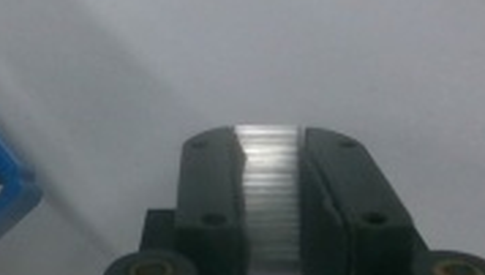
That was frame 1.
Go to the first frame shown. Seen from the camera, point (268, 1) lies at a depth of 120 millimeters.
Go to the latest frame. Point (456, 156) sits 115 millimeters from the camera.
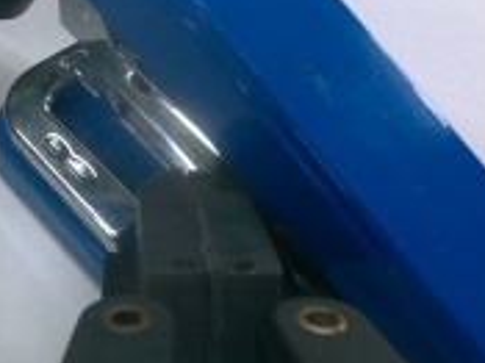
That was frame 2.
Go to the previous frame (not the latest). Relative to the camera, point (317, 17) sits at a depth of 120 millimeters.
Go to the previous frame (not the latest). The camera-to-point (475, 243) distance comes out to 112 millimeters.
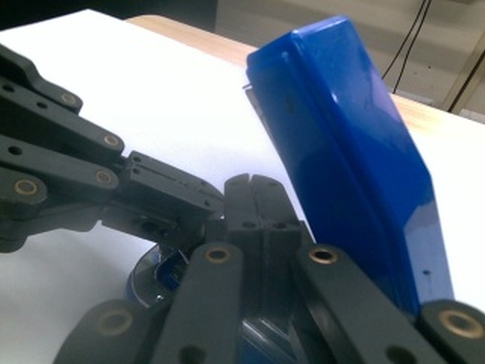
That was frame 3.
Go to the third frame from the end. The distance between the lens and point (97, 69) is 118 millimeters.
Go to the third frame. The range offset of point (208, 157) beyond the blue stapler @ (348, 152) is 145 millimeters.
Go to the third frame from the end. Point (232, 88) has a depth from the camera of 118 millimeters.
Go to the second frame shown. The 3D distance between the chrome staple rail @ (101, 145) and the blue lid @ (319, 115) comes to 49 millimeters.
